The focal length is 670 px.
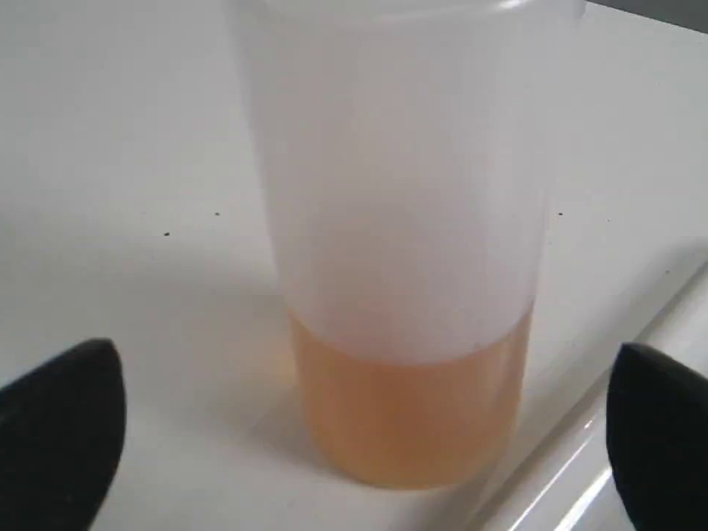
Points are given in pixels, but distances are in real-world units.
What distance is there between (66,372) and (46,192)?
0.806 feet

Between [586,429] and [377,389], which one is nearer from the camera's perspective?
[377,389]

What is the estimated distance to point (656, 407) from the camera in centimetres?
10.1

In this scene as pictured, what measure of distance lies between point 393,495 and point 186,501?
6.0cm

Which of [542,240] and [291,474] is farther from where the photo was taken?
[542,240]

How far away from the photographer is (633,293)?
0.826 ft

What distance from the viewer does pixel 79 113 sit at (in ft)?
1.21

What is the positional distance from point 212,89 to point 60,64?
108 mm

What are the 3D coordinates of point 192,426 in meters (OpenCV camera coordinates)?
(-0.052, 0.052, 0.221)

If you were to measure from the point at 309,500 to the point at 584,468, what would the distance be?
0.08 m

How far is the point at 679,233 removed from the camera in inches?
10.78

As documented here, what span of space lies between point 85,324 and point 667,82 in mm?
318

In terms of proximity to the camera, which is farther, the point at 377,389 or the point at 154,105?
the point at 154,105

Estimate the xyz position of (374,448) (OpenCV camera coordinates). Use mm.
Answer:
(6, 50, 186)

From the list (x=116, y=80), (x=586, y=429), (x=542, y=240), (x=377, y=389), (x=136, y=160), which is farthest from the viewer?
(x=116, y=80)

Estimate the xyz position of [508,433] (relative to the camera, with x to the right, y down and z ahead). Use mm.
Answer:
(47, 51, 209)

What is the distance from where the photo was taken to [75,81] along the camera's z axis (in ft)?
1.30

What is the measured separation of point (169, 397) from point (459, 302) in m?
0.12

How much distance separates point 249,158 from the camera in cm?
32.9

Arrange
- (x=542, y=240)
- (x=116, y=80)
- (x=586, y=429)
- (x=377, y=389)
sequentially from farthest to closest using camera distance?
(x=116, y=80)
(x=542, y=240)
(x=586, y=429)
(x=377, y=389)

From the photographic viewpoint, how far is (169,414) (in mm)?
224

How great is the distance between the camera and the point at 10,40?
446 millimetres

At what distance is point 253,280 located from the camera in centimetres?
26.7
